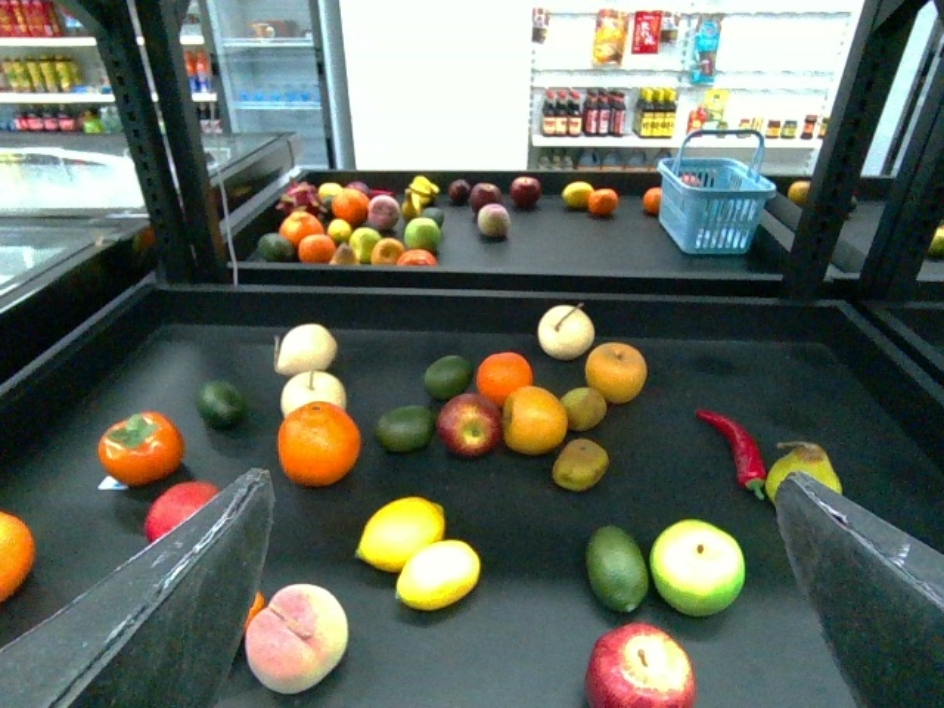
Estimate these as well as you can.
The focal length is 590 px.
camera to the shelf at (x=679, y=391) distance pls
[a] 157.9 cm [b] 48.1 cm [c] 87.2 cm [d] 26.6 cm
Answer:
c
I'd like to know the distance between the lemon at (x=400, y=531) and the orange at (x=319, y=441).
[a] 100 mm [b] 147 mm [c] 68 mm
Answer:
b
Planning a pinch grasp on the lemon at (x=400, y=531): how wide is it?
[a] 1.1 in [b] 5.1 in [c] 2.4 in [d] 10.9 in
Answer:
c
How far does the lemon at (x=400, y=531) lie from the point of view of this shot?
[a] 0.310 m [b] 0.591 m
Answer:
b
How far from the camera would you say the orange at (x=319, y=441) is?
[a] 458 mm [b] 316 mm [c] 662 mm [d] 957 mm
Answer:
c
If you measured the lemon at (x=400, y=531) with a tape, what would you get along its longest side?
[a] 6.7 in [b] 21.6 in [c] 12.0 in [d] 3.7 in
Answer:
d
